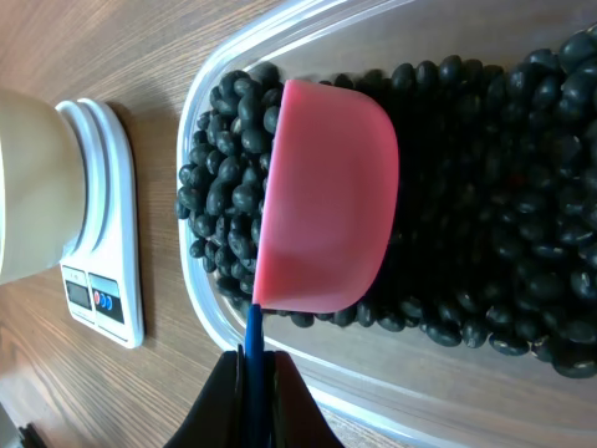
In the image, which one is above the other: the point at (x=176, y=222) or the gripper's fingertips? the point at (x=176, y=222)
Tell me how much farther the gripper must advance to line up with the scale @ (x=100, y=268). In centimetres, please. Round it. 24
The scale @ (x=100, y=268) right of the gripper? no
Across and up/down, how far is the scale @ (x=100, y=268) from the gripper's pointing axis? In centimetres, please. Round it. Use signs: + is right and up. [-14, -11]
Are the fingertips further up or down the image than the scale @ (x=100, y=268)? down
